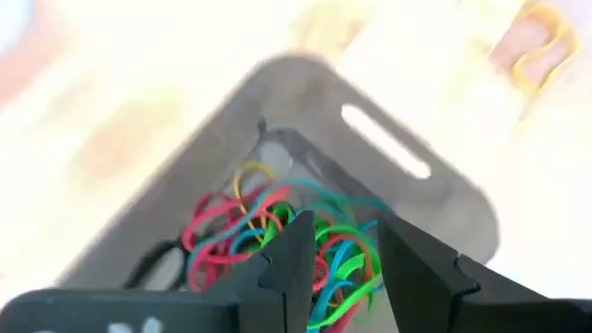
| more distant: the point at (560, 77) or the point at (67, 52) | point at (560, 77) |
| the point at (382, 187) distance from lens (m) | 0.210 |
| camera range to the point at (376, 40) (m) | 0.238 |
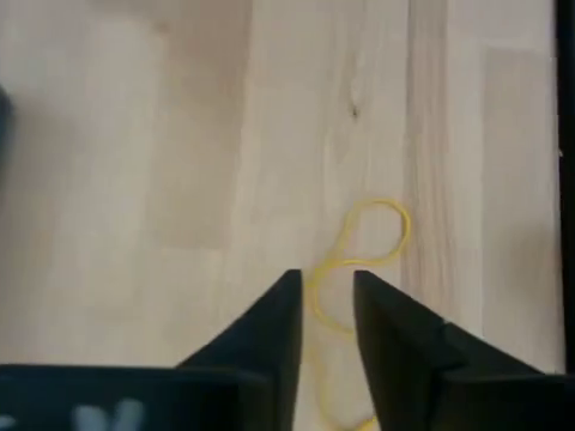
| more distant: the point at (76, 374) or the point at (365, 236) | point at (365, 236) |
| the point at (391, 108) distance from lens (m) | 0.227 |
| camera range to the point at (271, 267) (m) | 0.207 |
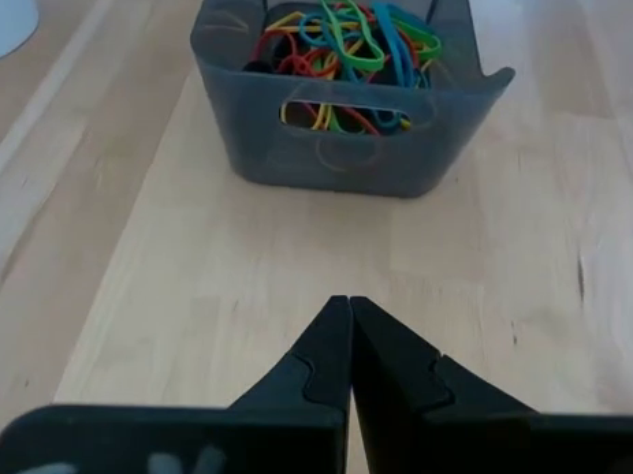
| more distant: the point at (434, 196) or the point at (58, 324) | point at (434, 196) |
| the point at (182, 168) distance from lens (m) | 0.251 |
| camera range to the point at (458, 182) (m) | 0.259 |
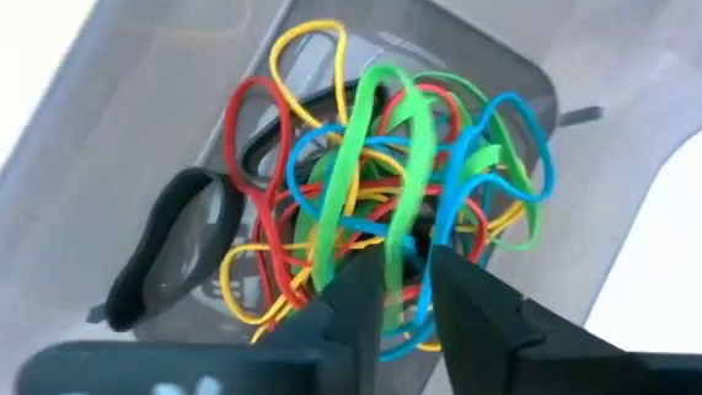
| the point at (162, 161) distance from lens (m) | 0.151 |
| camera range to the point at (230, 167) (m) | 0.146 |
